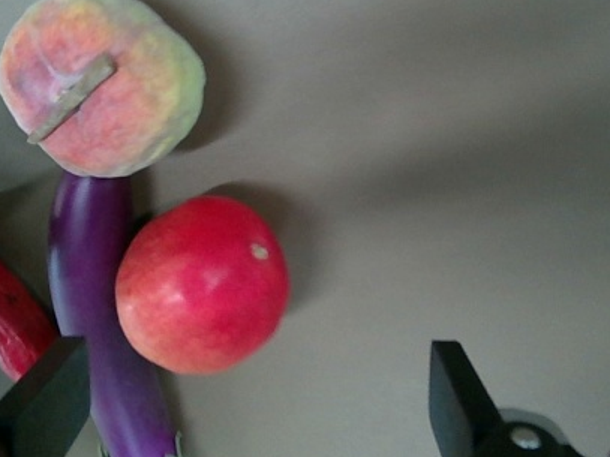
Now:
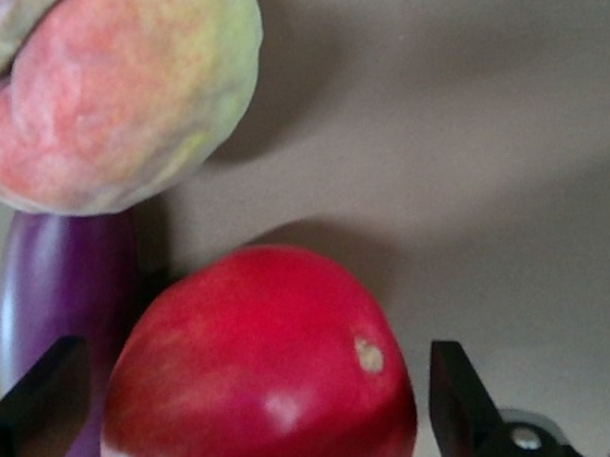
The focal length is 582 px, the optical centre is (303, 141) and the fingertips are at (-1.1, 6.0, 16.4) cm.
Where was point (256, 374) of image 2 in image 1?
[200, 258]
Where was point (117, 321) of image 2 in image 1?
[123, 238]
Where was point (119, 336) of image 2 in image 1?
[124, 245]
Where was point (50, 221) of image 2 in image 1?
[84, 181]
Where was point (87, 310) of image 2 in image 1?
[105, 232]
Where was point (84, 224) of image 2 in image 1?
[102, 184]
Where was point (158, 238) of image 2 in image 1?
[143, 193]
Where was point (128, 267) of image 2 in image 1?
[127, 209]
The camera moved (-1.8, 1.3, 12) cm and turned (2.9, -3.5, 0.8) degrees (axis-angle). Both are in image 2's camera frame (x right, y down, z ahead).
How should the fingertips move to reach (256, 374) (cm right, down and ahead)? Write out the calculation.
Same point in image 1: (200, 258)
Lens distortion: small
With the camera's turn undone = (200, 258) rotated by (-2.9, 3.5, -0.8) degrees = (237, 289)
Disparity in y = 289 − 374 = -85 px
Pixels from centre = 289 − 141 = 148 px
Depth = (focal length × move down − pixels from centre × move ahead) / disparity = (582 × 1.3 − 148 × 12) / (-85) = (756.6 − 1776) / (-85) = -1019.4 / (-85) = 12.0 cm
Right of the camera = (x − centre x) × depth / focal length = (256 − 303) × 12.0 / 582 = -1.0 cm
Down from the camera = (y − centre y) × depth / focal length = (374 − 141) × 12.0 / 582 = 4.8 cm
Offset = (right, down, depth) − fingertips = (-1.0, 4.8, 12.0) − (-1.1, 6.0, 16.4) = (0.1, -1.2, -4.4) cm
Between the fingers? maybe
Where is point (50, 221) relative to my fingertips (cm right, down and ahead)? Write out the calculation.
Same point in image 1: (84, 181)
Lens distortion: small
With the camera's turn undone = (84, 181) rotated by (-2.9, 3.5, -0.8) degrees = (124, 212)
Disparity in x = 124 − 50 = 74 px
Pixels from centre = 124 − 303 = -179 px
Depth = (focal length × move right − pixels from centre × move ahead) / disparity = (582 × (-1.8) − (-179) × 12) / 74 = (-1047.6 − (-2148)) / 74 = 1100.4 / 74 = 14.9 cm
Right of the camera = (x − centre x) × depth / focal length = (50 − 303) × 14.9 / 582 = -6.5 cm
Down from the camera = (y − centre y) × depth / focal length = (221 − 141) × 14.9 / 582 = 2.0 cm
Offset = (right, down, depth) − fingertips = (-6.5, 2.0, 14.9) − (-1.1, 6.0, 16.4) = (-5.4, -4.0, -1.5) cm
Between the fingers? no
